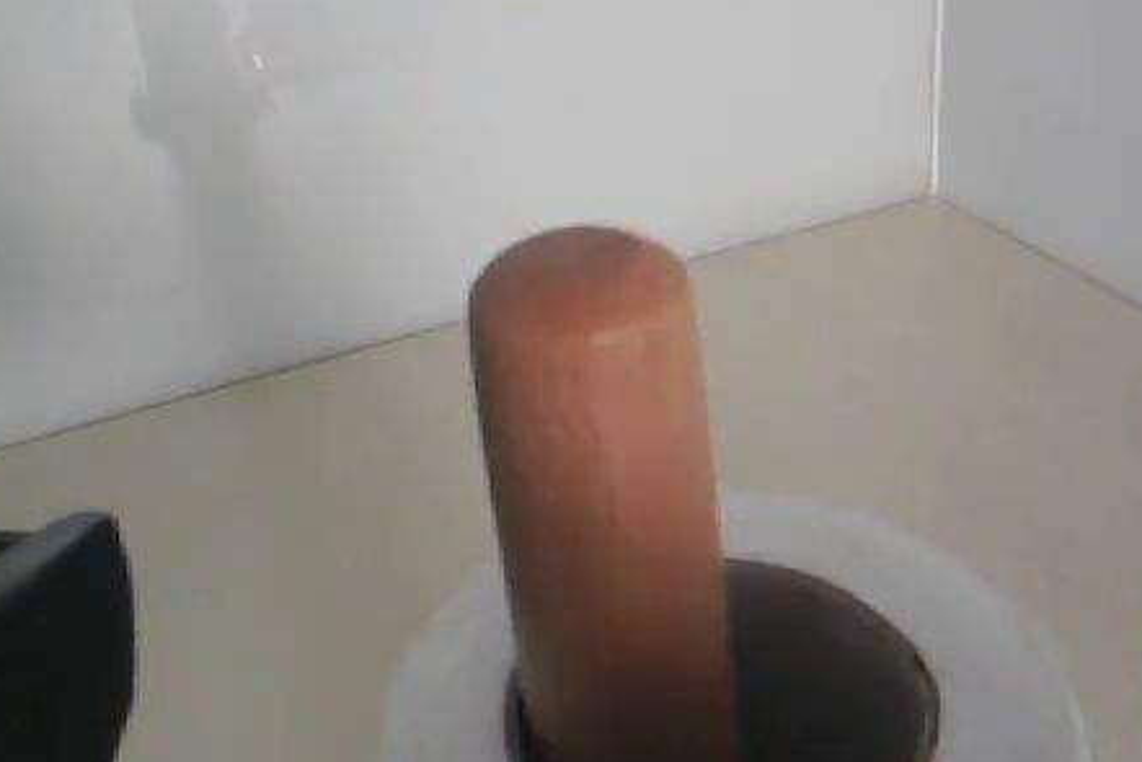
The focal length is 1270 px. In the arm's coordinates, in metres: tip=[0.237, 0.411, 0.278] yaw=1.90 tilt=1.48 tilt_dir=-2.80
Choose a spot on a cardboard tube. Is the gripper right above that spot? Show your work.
Cardboard tube: pixel (582, 313)
Going straight down, the gripper lands at: (657, 603)
Offset right in the picture ~ -0.003 m
Offset up in the picture ~ 0.001 m
Picture right, in the arm's axes = (cos(yaw), sin(yaw)) = (cos(1.90), sin(1.90)) = (-0.323, 0.946)
Picture up, in the arm's axes = (-sin(yaw), cos(yaw)) = (-0.946, -0.323)
Move = offset right * picture right + offset up * picture up = -0.003 * (-0.323, 0.946) + 0.001 * (-0.946, -0.323) = (0.000, -0.003) m
New position = tip + move = (0.237, 0.411) + (0.000, -0.003) = (0.237, 0.408) m
Distance to move = sqrt(0.000**2 + (-0.003)**2) = 0.003 m
Lined up (within 0.02 m)? 0.003 < 0.02, so yes
